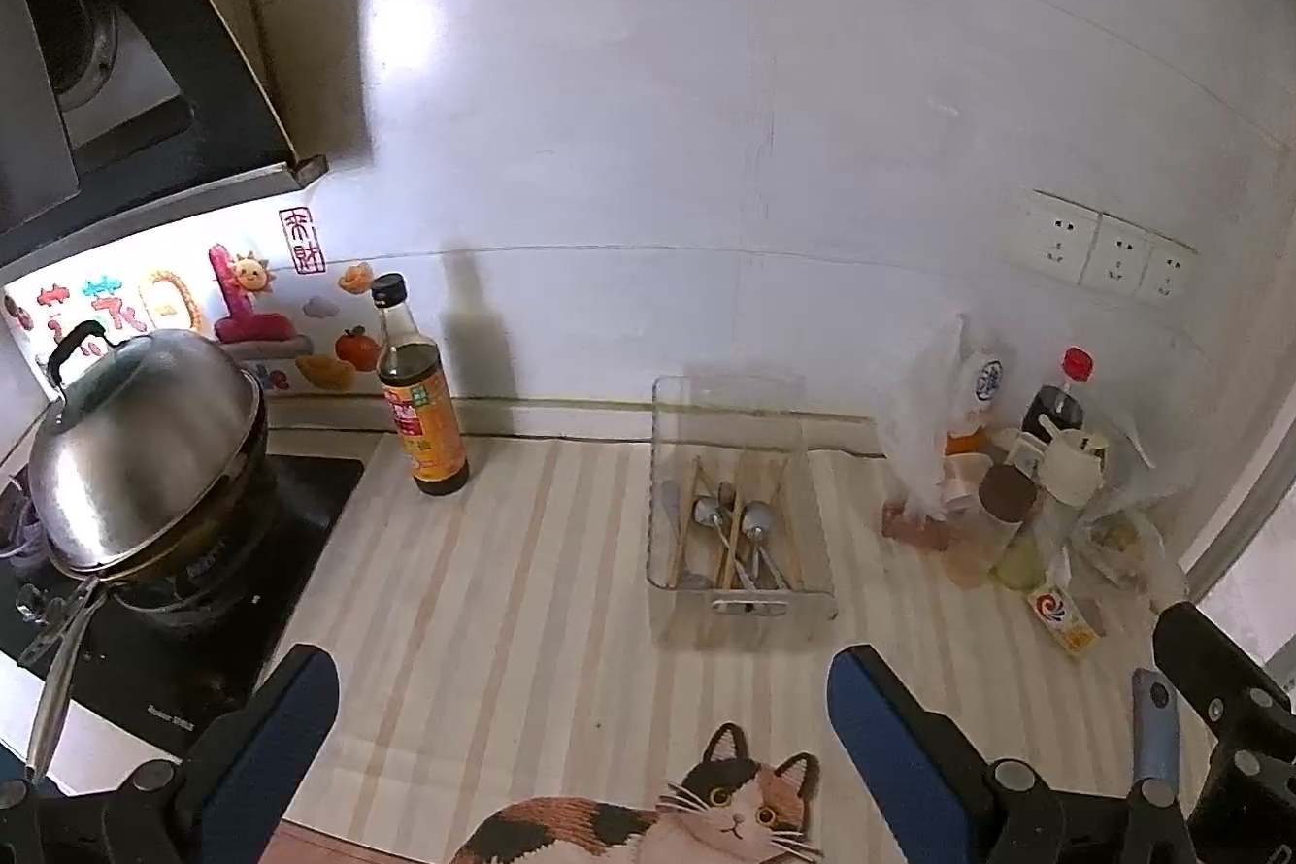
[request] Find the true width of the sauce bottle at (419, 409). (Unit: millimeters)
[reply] approximately 57 mm
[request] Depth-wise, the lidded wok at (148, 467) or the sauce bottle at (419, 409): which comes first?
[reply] the lidded wok
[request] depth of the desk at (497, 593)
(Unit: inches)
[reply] approximately 19.7 in
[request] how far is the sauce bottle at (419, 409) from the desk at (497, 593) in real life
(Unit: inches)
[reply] approximately 6.9 in
